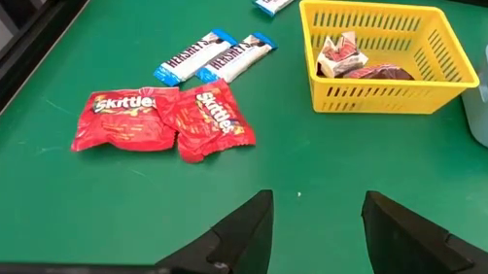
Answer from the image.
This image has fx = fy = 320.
1. Not the length, the width: how wide is the yellow basket at column 405, row 33, in cm? Digits only.
15.1
2. depth of the yellow basket at column 405, row 33
Use cm. Digits only.
34.3
